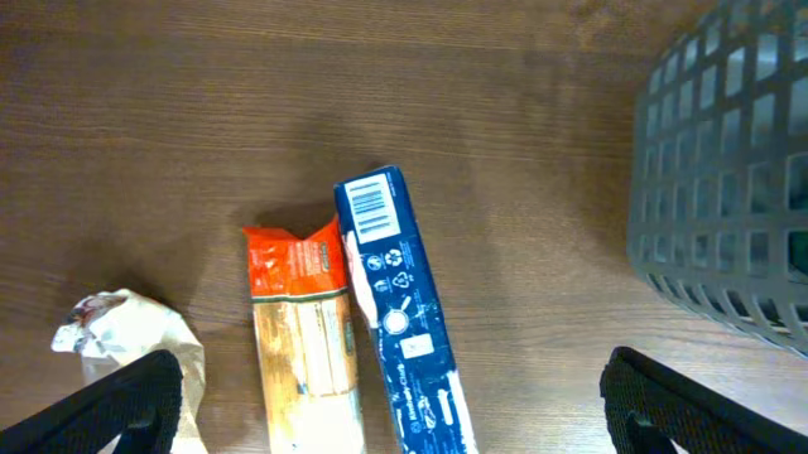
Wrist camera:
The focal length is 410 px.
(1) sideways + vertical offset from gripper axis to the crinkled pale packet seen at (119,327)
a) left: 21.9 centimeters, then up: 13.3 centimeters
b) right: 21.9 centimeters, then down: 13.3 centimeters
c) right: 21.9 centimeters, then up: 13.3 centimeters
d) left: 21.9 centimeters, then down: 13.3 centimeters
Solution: d
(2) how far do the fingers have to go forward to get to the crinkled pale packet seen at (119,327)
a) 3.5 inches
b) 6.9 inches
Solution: b
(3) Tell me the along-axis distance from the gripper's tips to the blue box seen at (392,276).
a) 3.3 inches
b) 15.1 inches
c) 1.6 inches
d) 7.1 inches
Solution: d
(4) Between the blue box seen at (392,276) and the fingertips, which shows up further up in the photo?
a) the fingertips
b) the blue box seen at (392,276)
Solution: b
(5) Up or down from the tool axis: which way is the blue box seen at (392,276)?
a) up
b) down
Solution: b
